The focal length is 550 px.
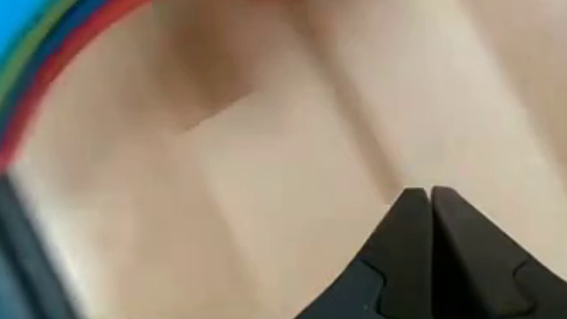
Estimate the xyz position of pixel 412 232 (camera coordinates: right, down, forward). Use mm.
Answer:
(20, 11, 82)

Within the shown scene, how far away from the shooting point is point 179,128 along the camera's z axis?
0.166 metres

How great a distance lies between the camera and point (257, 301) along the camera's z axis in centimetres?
16.2

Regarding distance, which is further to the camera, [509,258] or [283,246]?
[283,246]

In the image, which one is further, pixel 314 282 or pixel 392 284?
pixel 314 282

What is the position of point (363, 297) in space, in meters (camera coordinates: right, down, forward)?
(0.009, 0.016, 0.063)

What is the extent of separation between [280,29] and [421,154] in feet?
0.173

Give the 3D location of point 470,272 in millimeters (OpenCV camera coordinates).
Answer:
(24, 14, 69)

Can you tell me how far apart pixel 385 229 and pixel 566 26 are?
0.086m

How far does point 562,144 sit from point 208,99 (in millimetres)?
99

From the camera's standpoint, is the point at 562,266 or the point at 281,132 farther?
the point at 281,132

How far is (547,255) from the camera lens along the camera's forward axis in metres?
0.136

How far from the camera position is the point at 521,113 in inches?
5.31

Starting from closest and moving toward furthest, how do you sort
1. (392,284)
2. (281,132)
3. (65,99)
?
1. (392,284)
2. (281,132)
3. (65,99)

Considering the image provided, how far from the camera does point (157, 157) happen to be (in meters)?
0.169

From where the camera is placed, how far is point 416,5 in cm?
14.1

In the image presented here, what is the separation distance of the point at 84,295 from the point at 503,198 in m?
0.128

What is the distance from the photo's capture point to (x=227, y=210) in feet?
0.536

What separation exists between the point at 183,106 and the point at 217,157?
0.71 inches

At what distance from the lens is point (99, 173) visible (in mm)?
176

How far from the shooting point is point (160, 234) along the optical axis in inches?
6.72

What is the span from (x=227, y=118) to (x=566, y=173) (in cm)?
9.4

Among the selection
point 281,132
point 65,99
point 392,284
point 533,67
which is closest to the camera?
point 392,284
